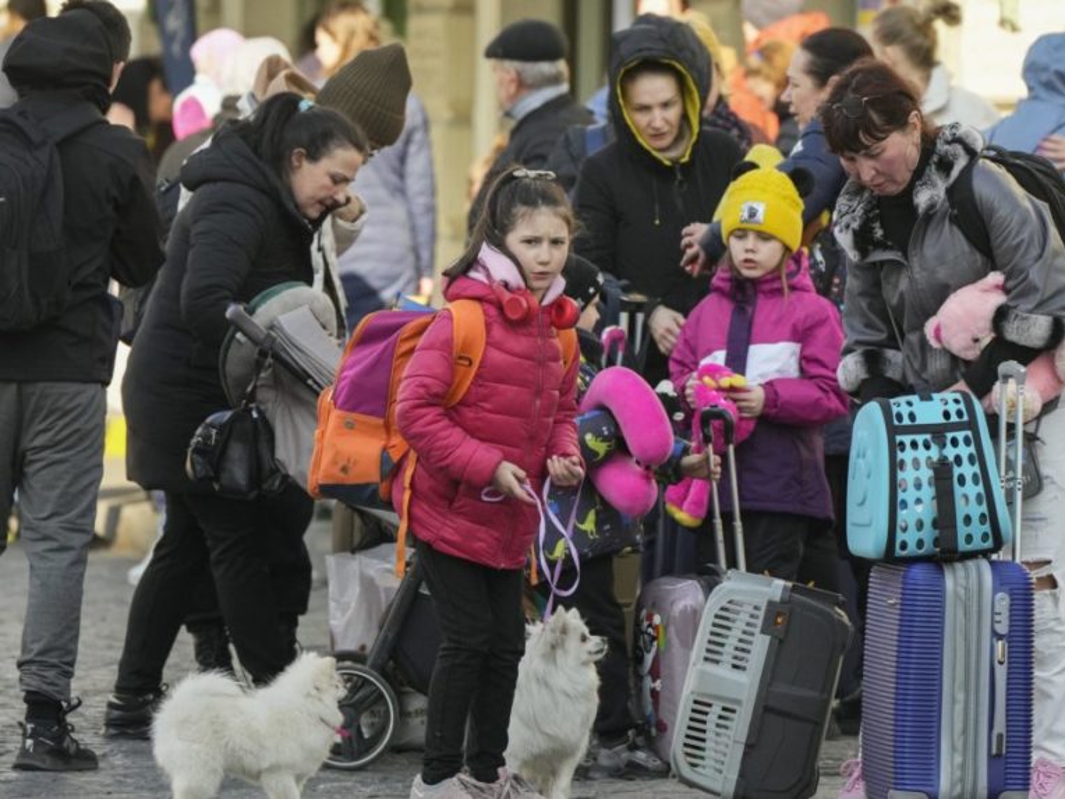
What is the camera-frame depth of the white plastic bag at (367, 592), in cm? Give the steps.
Edges: (362, 550), (362, 653)
Actual size across the line of sight ~ 28.8 cm
Size in pixels = 653 - 550 = 103 px
Focal length ~ 5470 px
Distance from the camera = focal length * actual size / size in pixels = 5470 * 28.8 / 103 = 1529.5 cm
